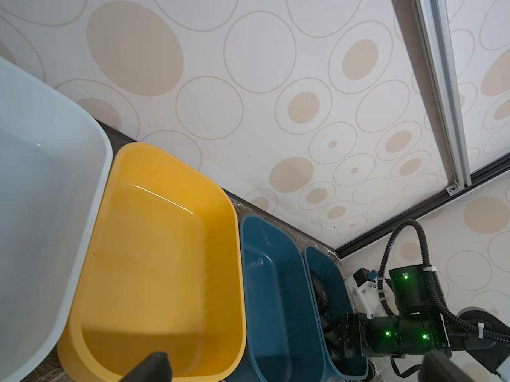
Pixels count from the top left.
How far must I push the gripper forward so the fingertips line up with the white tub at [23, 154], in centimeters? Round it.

approximately 18 centimeters

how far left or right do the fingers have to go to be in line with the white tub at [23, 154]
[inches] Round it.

left: 10 inches

